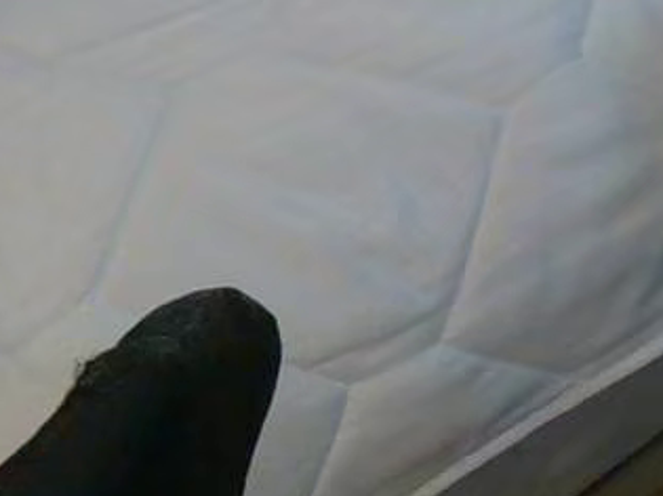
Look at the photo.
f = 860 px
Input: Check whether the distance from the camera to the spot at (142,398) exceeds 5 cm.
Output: Yep
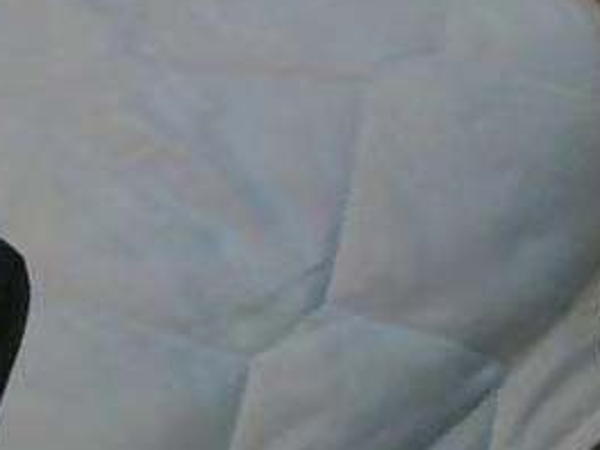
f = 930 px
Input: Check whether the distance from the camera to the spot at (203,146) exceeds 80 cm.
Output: Nope
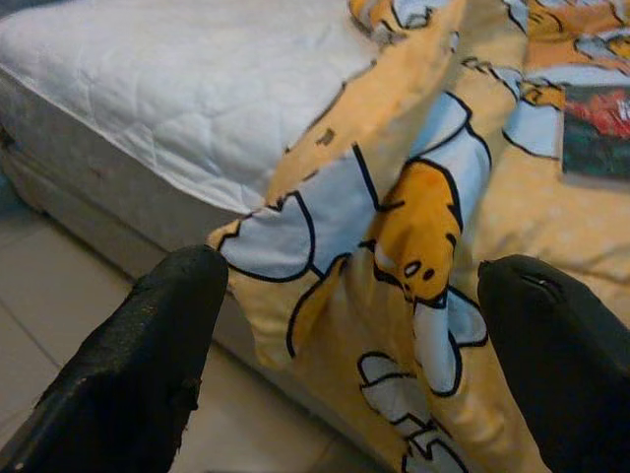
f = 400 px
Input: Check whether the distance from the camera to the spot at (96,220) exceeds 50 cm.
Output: Yep
